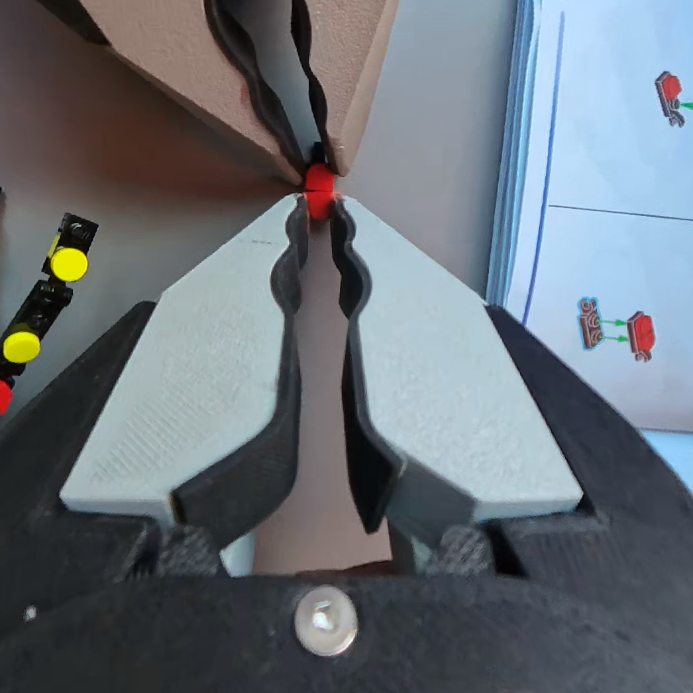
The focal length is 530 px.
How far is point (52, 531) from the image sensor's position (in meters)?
0.064

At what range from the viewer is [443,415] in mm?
79

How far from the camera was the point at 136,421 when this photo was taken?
0.076 m

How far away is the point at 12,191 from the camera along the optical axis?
146 millimetres

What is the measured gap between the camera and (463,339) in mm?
90

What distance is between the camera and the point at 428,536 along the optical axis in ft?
0.253

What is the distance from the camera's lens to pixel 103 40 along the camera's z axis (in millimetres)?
93

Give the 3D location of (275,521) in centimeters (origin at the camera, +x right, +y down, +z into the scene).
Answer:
(-2.3, 5.3, 18.2)

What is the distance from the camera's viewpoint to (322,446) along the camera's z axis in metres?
0.176

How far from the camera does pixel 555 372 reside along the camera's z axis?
0.282 feet
